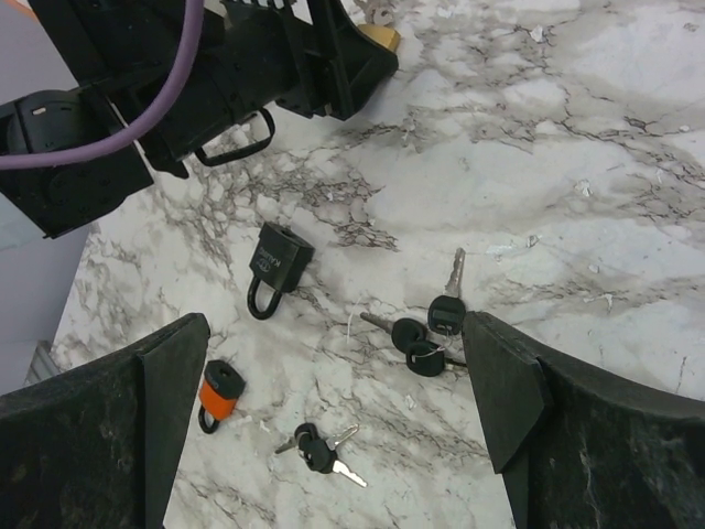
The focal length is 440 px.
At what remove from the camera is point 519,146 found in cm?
30.3

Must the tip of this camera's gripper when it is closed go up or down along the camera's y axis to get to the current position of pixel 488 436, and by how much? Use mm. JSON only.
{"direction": "down", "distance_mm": 30}

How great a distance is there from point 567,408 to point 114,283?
0.66 m

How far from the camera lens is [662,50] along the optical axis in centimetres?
26.1

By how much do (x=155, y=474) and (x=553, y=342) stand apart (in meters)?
0.24

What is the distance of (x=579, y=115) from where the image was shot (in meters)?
0.28

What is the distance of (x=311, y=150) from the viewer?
42.1cm

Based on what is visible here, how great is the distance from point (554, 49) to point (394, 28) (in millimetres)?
147

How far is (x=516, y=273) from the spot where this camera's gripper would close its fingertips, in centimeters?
18.4

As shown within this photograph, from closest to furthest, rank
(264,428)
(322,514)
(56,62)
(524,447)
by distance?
(524,447), (322,514), (264,428), (56,62)

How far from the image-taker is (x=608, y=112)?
27.3 cm

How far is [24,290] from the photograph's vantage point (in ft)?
2.25

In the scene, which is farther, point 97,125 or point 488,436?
point 97,125

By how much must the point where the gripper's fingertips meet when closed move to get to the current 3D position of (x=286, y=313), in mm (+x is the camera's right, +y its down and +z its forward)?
(-57, 26, 259)

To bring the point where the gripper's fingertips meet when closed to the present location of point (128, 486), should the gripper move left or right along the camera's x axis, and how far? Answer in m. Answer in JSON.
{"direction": "left", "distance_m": 0.043}

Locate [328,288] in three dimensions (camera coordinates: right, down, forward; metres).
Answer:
(-0.023, 0.019, 0.384)

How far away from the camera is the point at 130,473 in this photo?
95mm

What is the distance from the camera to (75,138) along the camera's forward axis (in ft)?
0.80

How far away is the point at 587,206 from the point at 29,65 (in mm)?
716

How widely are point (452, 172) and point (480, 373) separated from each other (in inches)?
9.00

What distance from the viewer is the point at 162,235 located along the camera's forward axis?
55.6cm

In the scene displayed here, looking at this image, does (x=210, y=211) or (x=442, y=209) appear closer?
(x=442, y=209)

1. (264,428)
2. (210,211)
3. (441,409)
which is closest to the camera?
(441,409)

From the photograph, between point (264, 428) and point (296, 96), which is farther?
point (264, 428)

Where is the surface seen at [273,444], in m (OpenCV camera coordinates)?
(-0.074, 0.162, 0.394)

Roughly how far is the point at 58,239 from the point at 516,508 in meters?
0.79

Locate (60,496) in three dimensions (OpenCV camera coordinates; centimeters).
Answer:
(-5.0, 3.9, 7.2)
